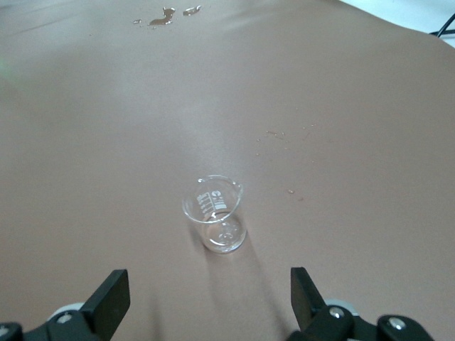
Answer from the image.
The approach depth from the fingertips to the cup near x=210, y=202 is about 13.2 cm.
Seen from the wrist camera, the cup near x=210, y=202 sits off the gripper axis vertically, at 1.1 cm up.
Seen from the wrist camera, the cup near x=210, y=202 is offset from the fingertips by 0.8 cm to the left.
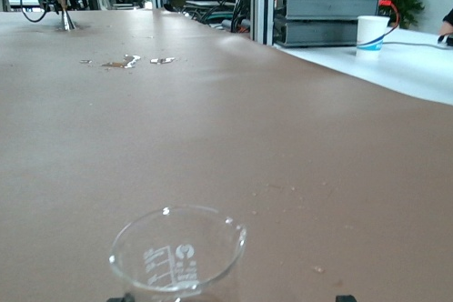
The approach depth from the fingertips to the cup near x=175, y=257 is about 2.0 cm.
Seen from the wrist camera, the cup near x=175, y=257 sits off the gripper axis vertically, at 1.4 cm up.
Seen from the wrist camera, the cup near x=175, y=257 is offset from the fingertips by 3.1 cm to the left.
